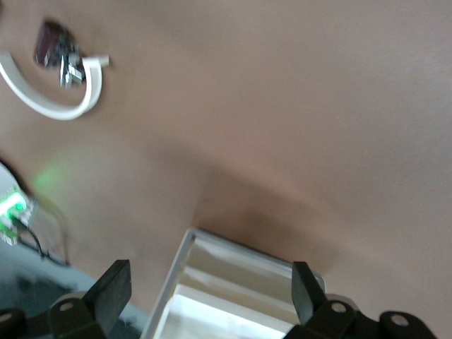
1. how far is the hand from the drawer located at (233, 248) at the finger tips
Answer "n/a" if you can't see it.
My estimate: 37.1 centimetres.
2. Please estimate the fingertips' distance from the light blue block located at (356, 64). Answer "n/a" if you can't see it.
n/a
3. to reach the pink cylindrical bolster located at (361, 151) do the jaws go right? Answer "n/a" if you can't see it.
n/a
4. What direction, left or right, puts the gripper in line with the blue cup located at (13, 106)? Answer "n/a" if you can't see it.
n/a
